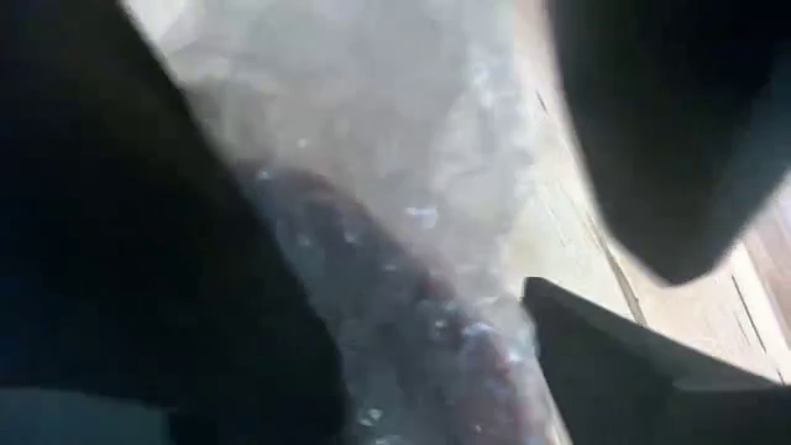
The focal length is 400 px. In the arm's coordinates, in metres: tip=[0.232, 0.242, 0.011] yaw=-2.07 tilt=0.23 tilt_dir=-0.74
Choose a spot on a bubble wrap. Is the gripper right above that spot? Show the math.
Bubble wrap: pixel (420, 308)
Going straight down, the gripper lands at: (426, 276)
Offset right in the picture ≈ -0.003 m
Offset up in the picture ≈ -0.009 m
Picture right, in the arm's axes = (cos(yaw), sin(yaw)) = (cos(-2.07), sin(-2.07)) = (-0.479, -0.878)
Picture up, in the arm's axes = (-sin(yaw), cos(yaw)) = (0.878, -0.479)
Move = offset right × picture right + offset up × picture up = -0.003 × (-0.479, -0.878) + (-0.009) × (0.878, -0.479) = (-0.006, 0.007) m
Target = tip + move = (0.232, 0.242) + (-0.006, 0.007) = (0.226, 0.249) m
Distance to move = √((-0.006)² + 0.007²) = 0.009 m
Lined up (within 0.02 m)? 0.009 < 0.02, so yes
